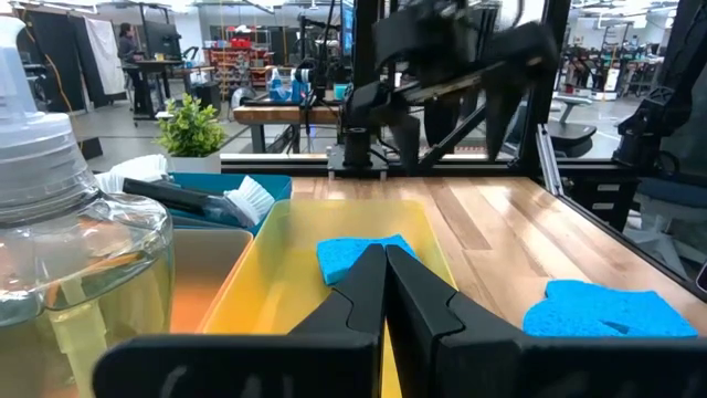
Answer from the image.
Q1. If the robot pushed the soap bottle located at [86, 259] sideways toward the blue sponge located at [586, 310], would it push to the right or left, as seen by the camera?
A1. Right

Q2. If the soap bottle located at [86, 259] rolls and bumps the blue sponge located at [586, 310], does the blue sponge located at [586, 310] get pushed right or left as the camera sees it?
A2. Right

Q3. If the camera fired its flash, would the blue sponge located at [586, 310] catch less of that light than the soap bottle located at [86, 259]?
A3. Yes

